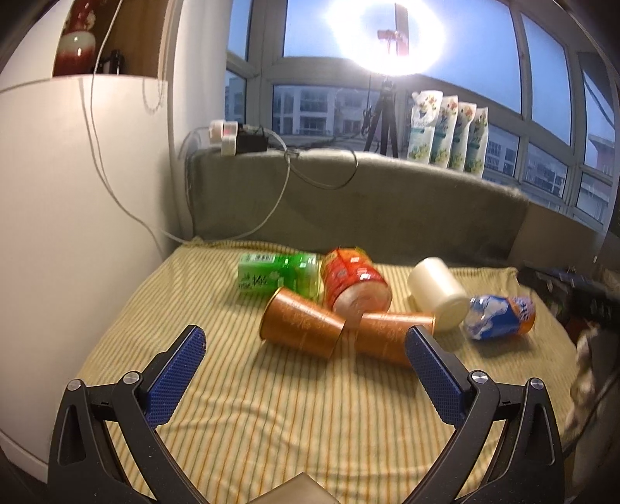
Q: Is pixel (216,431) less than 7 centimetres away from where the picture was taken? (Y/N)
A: N
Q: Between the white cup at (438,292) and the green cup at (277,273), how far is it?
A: A string stretched from the green cup at (277,273) to the white cup at (438,292) would measure 21.9 centimetres.
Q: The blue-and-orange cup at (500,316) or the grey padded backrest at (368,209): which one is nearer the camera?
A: In the comparison between the blue-and-orange cup at (500,316) and the grey padded backrest at (368,209), the closer to the camera is the blue-and-orange cup.
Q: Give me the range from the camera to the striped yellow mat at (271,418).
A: From the lens, the striped yellow mat at (271,418) is about 18.7 centimetres away.
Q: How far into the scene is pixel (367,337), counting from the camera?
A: The picture puts pixel (367,337) at a depth of 23.7 centimetres.
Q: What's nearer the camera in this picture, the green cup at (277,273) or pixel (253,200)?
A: Of pixel (253,200) and the green cup at (277,273), the one nearer the lens is the green cup at (277,273).
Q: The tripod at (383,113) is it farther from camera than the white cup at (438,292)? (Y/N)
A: Y
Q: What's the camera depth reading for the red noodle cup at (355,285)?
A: From the viewpoint of this photo, the red noodle cup at (355,285) is 26.4 centimetres away.
